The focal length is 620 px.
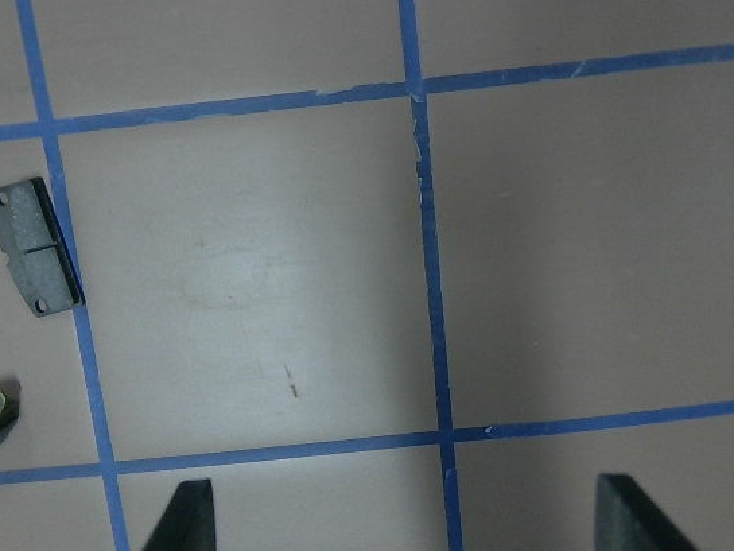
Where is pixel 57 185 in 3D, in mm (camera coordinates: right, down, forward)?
(-205, -60, 408)

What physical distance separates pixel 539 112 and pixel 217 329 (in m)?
0.258

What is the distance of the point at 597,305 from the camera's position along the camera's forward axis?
42.9 centimetres

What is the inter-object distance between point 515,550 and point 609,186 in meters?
0.269

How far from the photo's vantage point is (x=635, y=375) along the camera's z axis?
0.439 meters

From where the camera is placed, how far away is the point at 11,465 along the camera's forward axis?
0.444m

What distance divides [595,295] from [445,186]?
127 millimetres

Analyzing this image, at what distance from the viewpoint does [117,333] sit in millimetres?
427

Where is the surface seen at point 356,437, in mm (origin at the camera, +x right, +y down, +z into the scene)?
(-8, 115, 444)

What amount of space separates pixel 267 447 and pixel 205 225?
16.3 centimetres

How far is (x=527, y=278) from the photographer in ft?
1.395

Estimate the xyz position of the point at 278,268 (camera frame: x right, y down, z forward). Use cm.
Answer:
(-6.0, -0.5, 42.1)

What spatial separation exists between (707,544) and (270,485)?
32.3 cm

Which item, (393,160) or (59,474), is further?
(59,474)

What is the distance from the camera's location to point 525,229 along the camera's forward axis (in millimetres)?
419

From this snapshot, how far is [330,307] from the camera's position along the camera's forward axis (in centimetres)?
42.7

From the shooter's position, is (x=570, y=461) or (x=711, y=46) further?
(x=570, y=461)

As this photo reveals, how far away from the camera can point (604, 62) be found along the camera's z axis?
400 mm

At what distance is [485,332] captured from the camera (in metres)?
0.432

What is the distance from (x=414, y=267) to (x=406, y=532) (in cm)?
19.6
